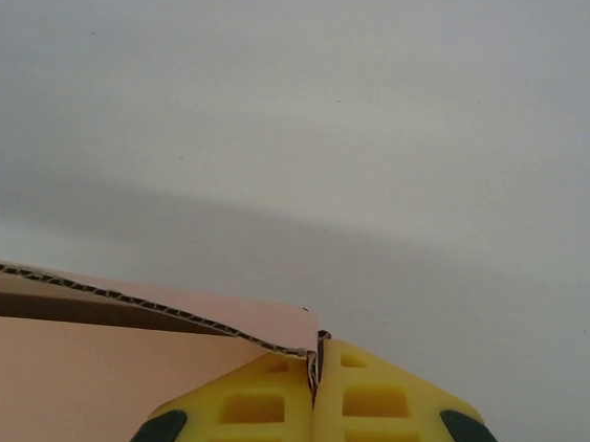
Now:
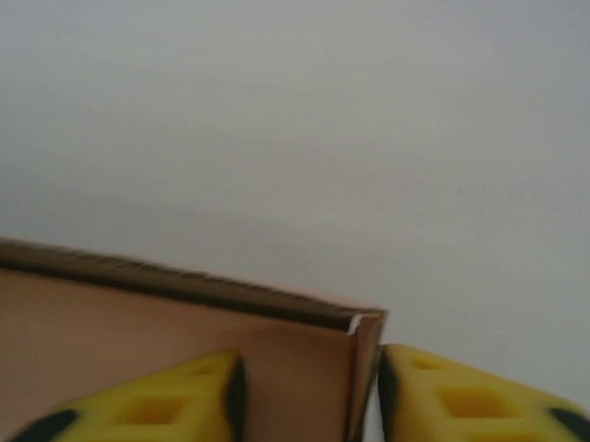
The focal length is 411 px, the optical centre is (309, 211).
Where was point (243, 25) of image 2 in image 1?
[274, 27]
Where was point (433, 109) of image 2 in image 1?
[473, 118]
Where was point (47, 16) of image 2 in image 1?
[80, 18]
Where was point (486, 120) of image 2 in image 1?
[531, 131]
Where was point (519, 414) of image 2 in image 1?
on the gripper
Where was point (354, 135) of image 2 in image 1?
[388, 145]
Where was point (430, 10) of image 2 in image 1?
[471, 11]
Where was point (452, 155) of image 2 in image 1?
[493, 169]
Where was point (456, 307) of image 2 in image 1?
[495, 337]
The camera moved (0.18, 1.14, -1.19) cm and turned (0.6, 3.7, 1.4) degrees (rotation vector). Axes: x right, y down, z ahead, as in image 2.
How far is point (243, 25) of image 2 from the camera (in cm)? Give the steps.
Same point in image 1: (274, 27)
Lens distortion: small
With the camera's turn undone = (274, 27) rotated by (-0.6, -3.7, -1.4) degrees = (243, 32)
Parallax in y = 32 - 25 = 7 px, too small to triangulate
Depth by eye ≈ 35.3 cm
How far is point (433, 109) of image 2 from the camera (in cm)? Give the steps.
Same point in image 1: (473, 118)
Lens distortion: small
With the camera's turn undone = (473, 118) rotated by (-0.6, -3.7, -1.4) degrees = (440, 121)
Parallax in y = 121 - 109 = 12 px
Pixels from centre = 121 - 211 = -90 px
Depth = (focal length · move down - pixels from centre · move ahead) / parallax = (411 · 1.14 - (-90) · (-1.19)) / 12 = (468.54 - 107.1) / 12 = 361.44 / 12 = 30.1 cm
